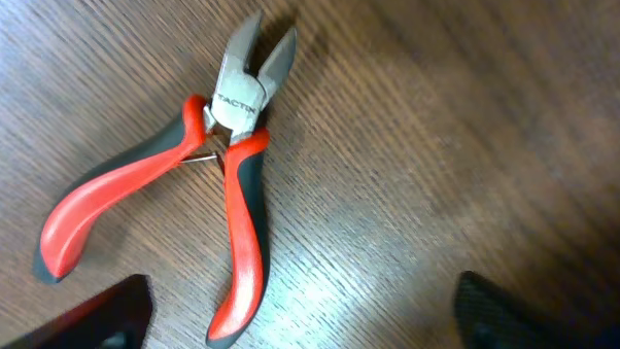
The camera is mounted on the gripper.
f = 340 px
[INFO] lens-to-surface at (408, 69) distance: 9.4 centimetres.
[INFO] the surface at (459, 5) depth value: 8.8 centimetres.
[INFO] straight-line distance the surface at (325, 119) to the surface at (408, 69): 2.7 centimetres.
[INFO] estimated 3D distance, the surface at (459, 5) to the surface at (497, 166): 4.9 centimetres.
